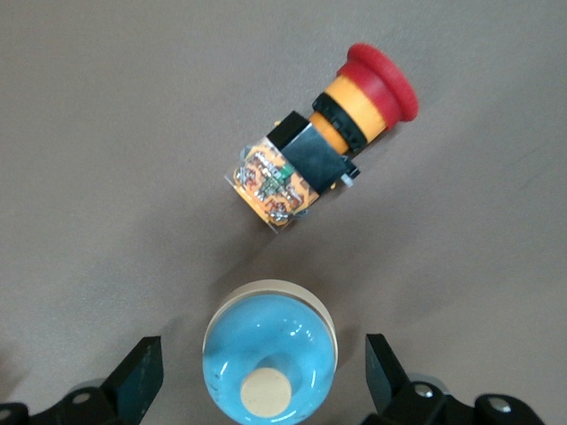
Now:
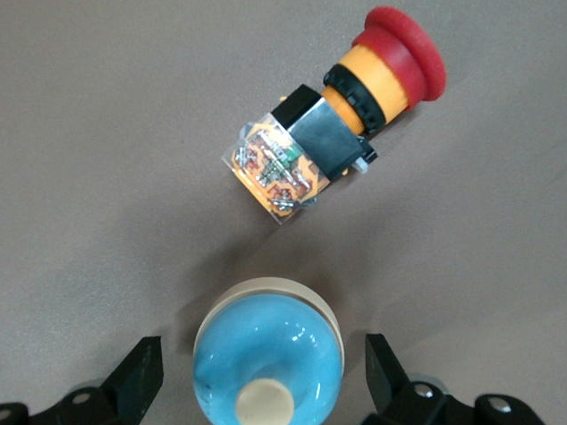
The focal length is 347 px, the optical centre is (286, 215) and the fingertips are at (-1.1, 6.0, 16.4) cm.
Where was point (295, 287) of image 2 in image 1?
[293, 288]
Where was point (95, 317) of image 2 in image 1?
[114, 318]
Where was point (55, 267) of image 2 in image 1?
[78, 274]
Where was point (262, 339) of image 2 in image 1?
[263, 334]
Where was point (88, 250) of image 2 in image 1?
[107, 258]
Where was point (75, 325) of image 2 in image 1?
[97, 325]
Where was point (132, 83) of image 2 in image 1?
[144, 110]
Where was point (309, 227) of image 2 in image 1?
[304, 234]
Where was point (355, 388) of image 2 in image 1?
[348, 378]
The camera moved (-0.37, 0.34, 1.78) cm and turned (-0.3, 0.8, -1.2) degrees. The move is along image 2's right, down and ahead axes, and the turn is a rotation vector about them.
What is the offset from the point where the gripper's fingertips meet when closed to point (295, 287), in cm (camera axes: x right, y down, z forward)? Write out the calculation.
In image 1: (293, 288)
Lens distortion: small
Corrected for the turn = (293, 288) rotated by (0.3, -0.8, 1.2) degrees = (287, 286)
Parallax in x = 287 - 295 = -8 px, too small to triangulate
Depth by eye ~ 14.8 cm
Right of the camera = (x - centre x) * depth / focal length = (295 - 286) * 14.8 / 347 = 0.4 cm
Down from the camera = (y - centre y) * depth / focal length = (287 - 215) * 14.8 / 347 = 3.1 cm
Offset = (right, down, depth) - fingertips = (0.4, 3.1, 14.8) - (-1.1, 6.0, 16.4) = (1.5, -2.9, -1.6) cm
Between the fingers? no
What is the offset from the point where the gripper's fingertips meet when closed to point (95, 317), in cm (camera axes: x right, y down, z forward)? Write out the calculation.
In image 1: (114, 318)
Lens distortion: small, but the shift is too small to rely on once the turn is undone
Depth by eye ~ 15.6 cm
Right of the camera = (x - centre x) * depth / focal length = (95 - 286) * 15.6 / 347 = -8.6 cm
Down from the camera = (y - centre y) * depth / focal length = (317 - 215) * 15.6 / 347 = 4.6 cm
Offset = (right, down, depth) - fingertips = (-8.6, 4.6, 15.6) - (-1.1, 6.0, 16.4) = (-7.5, -1.4, -0.8) cm
Between the fingers? no
